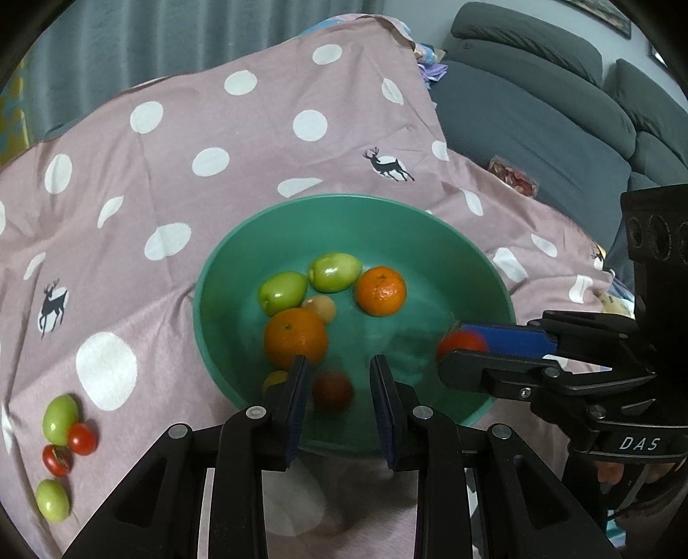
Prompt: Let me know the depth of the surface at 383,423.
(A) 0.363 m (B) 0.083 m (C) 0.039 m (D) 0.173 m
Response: B

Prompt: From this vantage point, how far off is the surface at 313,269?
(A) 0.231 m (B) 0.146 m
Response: A

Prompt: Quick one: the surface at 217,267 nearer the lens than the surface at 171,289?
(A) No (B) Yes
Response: B

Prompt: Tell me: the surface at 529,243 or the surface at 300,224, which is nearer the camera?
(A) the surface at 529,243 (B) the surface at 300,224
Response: B

